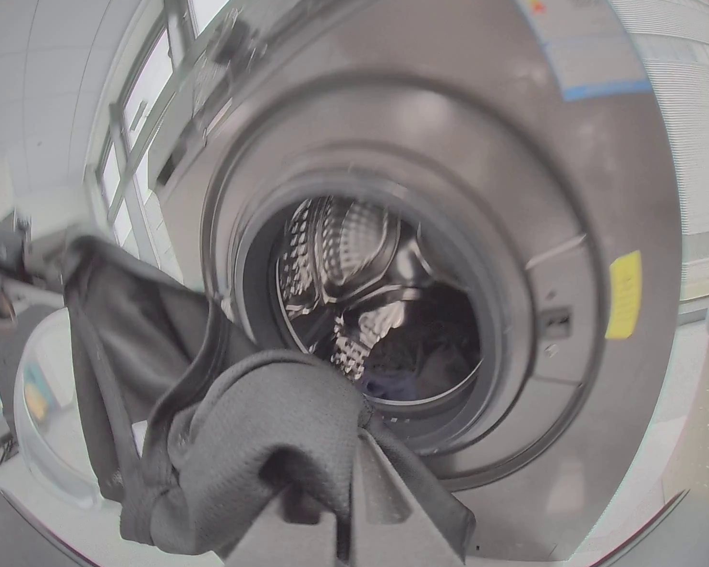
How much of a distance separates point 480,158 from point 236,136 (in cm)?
22.5

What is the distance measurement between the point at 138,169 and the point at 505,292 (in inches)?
112.33

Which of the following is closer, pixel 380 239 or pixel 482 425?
pixel 482 425

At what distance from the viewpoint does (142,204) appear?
74.03 inches

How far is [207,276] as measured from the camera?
33.8cm

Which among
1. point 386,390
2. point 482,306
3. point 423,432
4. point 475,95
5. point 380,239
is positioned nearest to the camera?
point 475,95

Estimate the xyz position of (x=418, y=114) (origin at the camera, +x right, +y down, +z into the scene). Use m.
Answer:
(0.044, -0.112, 0.147)

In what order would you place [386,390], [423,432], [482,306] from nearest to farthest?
[482,306]
[423,432]
[386,390]

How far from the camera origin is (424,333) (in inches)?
15.54

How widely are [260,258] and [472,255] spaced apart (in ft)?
0.807

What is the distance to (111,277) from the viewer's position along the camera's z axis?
0.250 metres

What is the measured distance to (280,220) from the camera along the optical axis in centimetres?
26.8

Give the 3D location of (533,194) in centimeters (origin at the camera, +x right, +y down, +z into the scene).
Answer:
(11.0, -5.5, 13.1)

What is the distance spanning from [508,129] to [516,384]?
0.183 meters

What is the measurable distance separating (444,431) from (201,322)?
326mm

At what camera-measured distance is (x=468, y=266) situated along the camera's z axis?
0.547ft

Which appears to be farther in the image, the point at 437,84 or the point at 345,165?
the point at 345,165

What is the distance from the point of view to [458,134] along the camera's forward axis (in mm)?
141

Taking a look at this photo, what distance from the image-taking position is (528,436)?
0.176 metres

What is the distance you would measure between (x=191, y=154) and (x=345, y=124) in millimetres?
218

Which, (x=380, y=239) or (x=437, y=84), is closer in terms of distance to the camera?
(x=437, y=84)

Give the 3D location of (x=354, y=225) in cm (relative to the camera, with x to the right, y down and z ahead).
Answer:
(0.1, -12.5, 52.9)

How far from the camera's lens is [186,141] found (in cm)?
25.1
